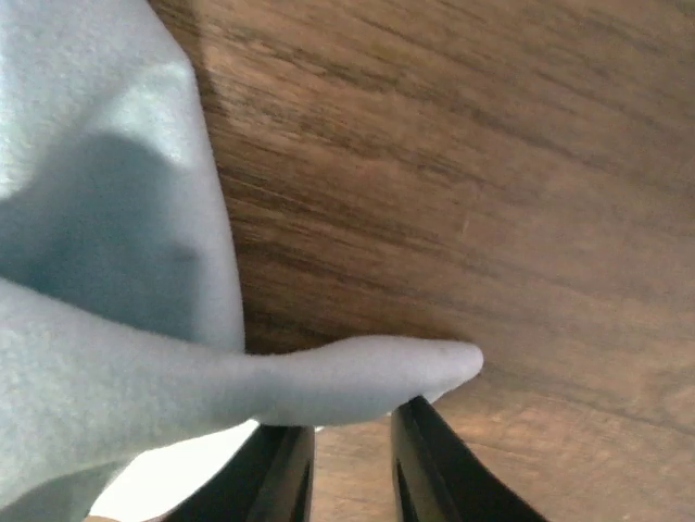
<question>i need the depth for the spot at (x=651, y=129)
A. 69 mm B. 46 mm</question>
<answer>A. 69 mm</answer>
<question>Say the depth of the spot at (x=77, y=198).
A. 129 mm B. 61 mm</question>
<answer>B. 61 mm</answer>
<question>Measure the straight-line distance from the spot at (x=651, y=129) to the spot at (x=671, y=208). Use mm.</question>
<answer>17 mm</answer>
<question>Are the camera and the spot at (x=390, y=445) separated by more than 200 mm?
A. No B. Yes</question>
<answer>A. No</answer>
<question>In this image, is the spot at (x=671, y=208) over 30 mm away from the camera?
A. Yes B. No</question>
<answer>A. Yes</answer>
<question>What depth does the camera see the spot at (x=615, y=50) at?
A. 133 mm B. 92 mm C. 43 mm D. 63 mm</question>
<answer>D. 63 mm</answer>
